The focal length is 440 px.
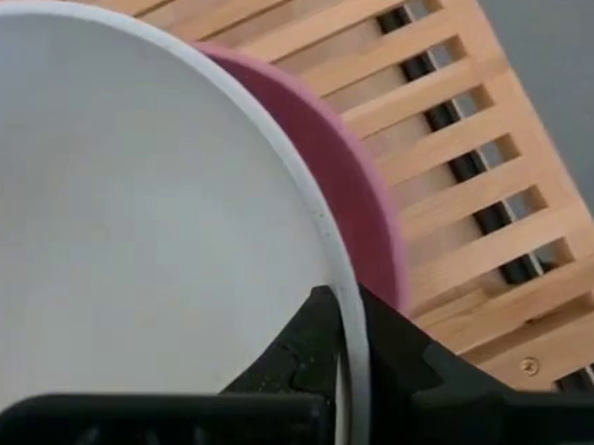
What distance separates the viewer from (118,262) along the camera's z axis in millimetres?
139

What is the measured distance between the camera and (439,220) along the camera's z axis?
0.204 meters

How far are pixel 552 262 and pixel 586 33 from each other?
138.4cm

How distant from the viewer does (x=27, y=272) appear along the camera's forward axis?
5.53 inches

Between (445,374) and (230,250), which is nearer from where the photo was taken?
(445,374)

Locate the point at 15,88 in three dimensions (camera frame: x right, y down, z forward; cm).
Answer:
(-7.7, -3.7, 11.8)

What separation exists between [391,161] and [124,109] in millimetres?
126

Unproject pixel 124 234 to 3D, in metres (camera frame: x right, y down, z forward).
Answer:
(-0.054, 0.004, 0.138)

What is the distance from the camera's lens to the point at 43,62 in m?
0.112

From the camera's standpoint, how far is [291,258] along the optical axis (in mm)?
116

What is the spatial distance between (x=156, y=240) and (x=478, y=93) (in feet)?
0.544

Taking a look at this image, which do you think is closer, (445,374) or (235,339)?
(445,374)

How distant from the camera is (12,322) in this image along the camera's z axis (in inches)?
5.52

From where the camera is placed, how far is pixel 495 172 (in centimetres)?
20.5

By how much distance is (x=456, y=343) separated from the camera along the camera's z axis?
0.652 ft

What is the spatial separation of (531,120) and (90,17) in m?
0.191

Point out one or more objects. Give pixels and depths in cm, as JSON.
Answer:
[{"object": "white bowl", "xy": [82, 212], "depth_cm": 13.8}]

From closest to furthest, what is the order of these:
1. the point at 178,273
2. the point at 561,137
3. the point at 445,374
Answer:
the point at 445,374 → the point at 178,273 → the point at 561,137
